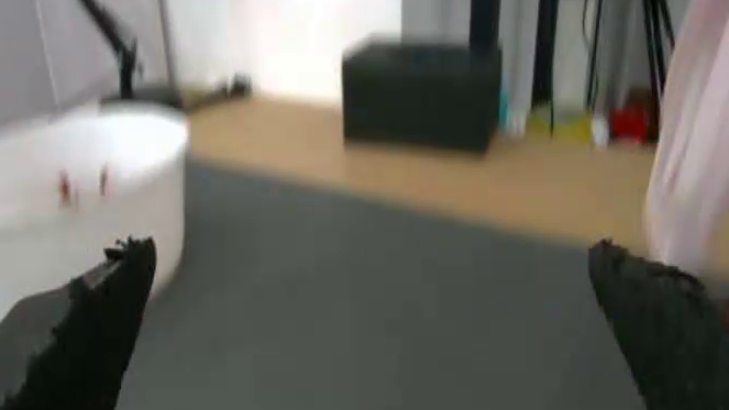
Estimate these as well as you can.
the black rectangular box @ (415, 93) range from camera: 72.1 cm
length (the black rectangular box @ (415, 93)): 21.0 cm
